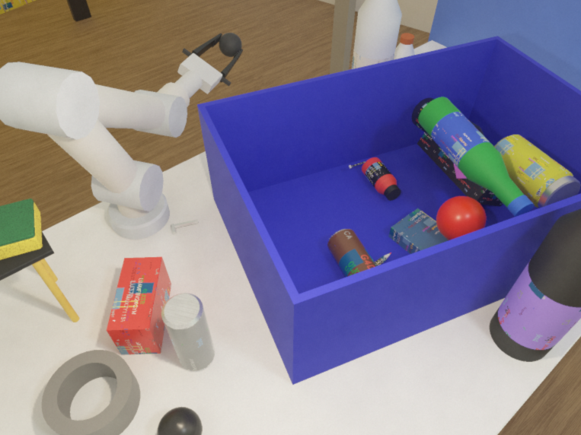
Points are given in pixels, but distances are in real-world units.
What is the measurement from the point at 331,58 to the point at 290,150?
5.191ft

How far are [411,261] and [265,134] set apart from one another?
15.77 inches

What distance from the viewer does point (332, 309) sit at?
533 millimetres

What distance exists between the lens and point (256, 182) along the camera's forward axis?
2.938 ft

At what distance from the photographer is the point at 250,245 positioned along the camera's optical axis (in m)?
0.645

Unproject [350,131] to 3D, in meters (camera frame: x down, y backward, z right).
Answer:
(-0.170, -0.899, 0.118)

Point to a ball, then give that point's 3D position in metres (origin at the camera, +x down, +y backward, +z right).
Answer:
(230, 44), at (-0.419, -1.100, -0.146)

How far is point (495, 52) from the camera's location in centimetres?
89.4

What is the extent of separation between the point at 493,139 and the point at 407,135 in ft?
0.585

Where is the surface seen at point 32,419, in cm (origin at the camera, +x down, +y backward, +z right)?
(27.5, -61.9, -35.2)

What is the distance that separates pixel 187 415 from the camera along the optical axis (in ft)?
1.881

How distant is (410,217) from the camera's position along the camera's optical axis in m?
0.825

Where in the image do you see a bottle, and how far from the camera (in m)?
(381, 178), 0.878 m

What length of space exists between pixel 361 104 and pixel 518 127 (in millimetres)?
316

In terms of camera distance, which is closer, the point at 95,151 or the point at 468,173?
the point at 95,151

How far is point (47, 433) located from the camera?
1.990ft

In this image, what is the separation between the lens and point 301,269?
30.80 inches

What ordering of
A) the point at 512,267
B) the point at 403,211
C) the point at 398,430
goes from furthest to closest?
the point at 403,211 → the point at 512,267 → the point at 398,430

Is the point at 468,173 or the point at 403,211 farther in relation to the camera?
the point at 403,211
